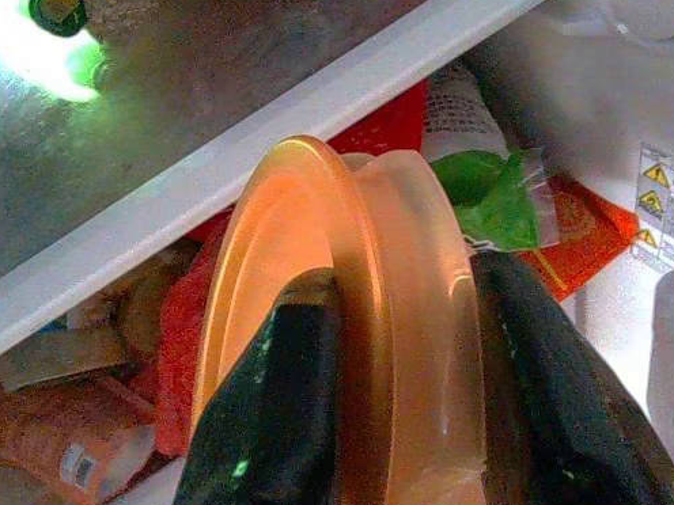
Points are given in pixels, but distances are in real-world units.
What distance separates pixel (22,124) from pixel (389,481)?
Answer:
12.4 inches
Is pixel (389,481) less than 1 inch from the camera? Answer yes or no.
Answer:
No
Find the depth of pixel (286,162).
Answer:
5.3 inches
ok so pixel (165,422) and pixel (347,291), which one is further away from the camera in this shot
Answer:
Pixel (165,422)
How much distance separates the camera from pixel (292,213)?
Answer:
6.4 inches
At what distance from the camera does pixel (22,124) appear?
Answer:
12.3 inches
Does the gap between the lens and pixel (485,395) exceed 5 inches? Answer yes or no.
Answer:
No
